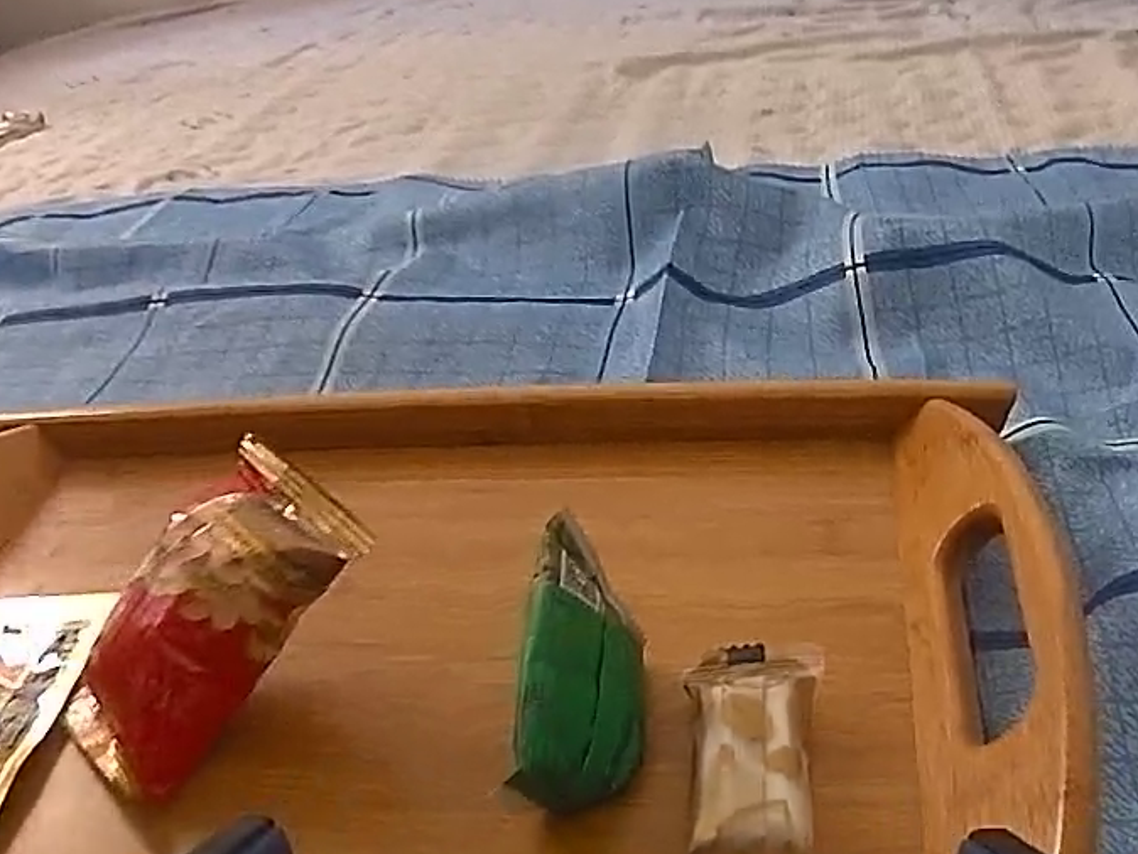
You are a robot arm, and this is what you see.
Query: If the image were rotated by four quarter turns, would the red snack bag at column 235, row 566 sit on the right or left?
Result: left
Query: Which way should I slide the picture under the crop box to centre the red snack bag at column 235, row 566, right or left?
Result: right
